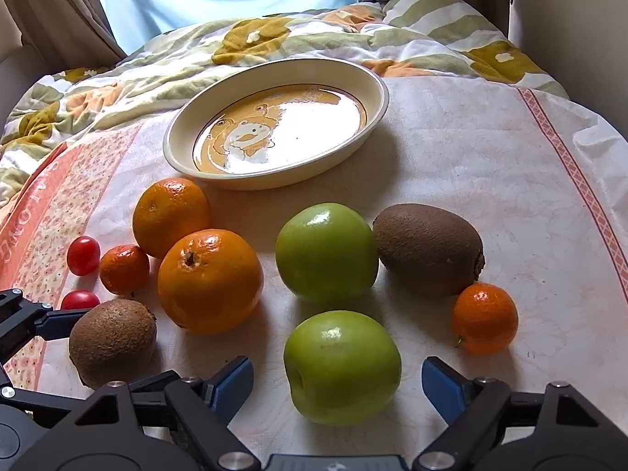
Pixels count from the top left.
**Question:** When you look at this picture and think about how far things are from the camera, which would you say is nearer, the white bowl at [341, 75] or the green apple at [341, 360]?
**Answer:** The green apple is nearer the lens.

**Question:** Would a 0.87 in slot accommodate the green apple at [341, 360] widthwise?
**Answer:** no

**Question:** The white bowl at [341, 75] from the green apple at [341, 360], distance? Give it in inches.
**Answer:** Best guess: 11.6 in.

